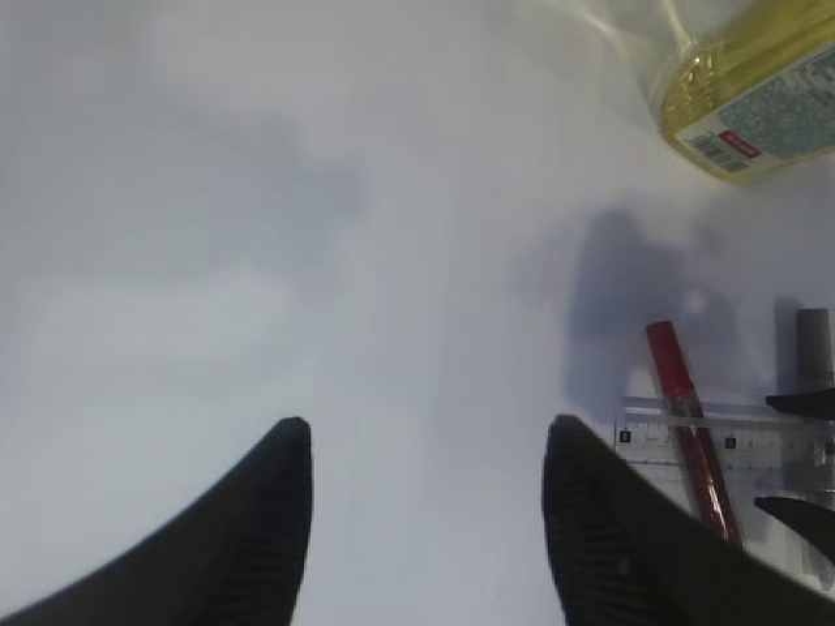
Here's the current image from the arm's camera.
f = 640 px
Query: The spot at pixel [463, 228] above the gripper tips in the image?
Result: Yes.
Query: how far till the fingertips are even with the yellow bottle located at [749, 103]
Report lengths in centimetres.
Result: Estimated 15.7 centimetres.
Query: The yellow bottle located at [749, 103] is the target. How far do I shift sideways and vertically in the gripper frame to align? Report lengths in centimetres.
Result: It's 12.4 centimetres to the right and 5.1 centimetres up in the gripper's frame.
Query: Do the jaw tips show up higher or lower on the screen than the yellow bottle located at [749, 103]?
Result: In the photo, the jaw tips appear lower than the yellow bottle located at [749, 103].
